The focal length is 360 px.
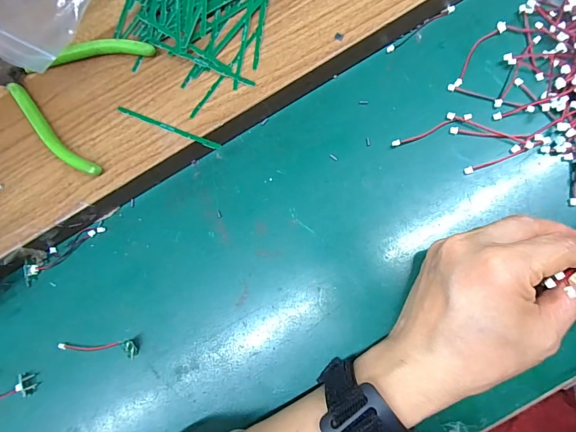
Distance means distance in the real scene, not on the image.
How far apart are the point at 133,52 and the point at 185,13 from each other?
0.160 ft

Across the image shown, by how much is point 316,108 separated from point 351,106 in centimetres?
2.6

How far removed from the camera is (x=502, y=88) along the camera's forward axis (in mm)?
255

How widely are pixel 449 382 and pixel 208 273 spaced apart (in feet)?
0.558

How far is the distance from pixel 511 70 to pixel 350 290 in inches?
7.59

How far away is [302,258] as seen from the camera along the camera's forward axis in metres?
0.259

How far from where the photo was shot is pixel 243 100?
0.257 metres

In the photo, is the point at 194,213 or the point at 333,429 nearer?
the point at 333,429

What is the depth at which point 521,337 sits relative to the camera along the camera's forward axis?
171mm

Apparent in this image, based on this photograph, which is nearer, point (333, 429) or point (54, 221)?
point (333, 429)

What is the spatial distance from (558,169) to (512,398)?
0.149m

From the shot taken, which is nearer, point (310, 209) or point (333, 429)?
point (333, 429)

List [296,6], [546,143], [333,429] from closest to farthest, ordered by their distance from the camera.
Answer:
[333,429] → [546,143] → [296,6]

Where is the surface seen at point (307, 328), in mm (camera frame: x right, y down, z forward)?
(13, 78, 251)

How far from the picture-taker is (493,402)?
0.728ft

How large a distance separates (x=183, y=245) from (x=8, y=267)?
13.8cm

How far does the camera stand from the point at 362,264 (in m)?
0.252

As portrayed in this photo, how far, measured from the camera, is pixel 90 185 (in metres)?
0.270

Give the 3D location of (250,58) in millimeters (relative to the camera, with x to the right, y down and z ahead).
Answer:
(-27, -113, 263)

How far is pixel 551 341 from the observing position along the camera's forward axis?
6.94 inches

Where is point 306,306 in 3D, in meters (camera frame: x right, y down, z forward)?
(0.013, 0.063, 0.253)

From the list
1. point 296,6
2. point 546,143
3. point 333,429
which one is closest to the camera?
point 333,429

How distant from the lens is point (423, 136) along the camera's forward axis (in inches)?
10.13
